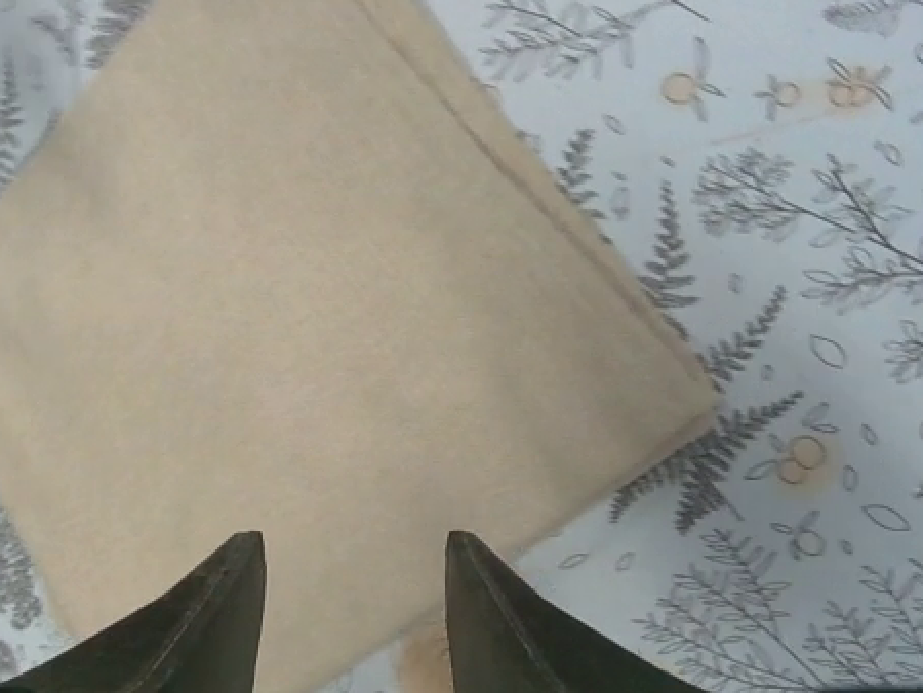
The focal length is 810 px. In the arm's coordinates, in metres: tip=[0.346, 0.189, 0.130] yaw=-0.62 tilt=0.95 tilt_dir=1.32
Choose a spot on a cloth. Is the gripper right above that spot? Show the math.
Cloth: at (284, 294)
Spot straight below the gripper: (523, 506)
Offset right in the picture ≈ -0.086 m
Offset up in the picture ≈ 0.072 m
Picture right, in the arm's axes = (cos(yaw), sin(yaw)) = (cos(-0.62), sin(-0.62)) = (0.814, -0.581)
Picture up, in the arm's axes = (-sin(yaw), cos(yaw)) = (0.581, 0.814)
Move = offset right × picture right + offset up × picture up = -0.086 × (0.814, -0.581) + 0.072 × (0.581, 0.814) = (-0.028, 0.109) m
New position = tip + move = (0.346, 0.189) + (-0.028, 0.109) = (0.318, 0.298) m
Distance to move = √((-0.028)² + 0.109²) = 0.113 m
Lined up (within 0.02 m)? 0.113 ≥ 0.02, so no
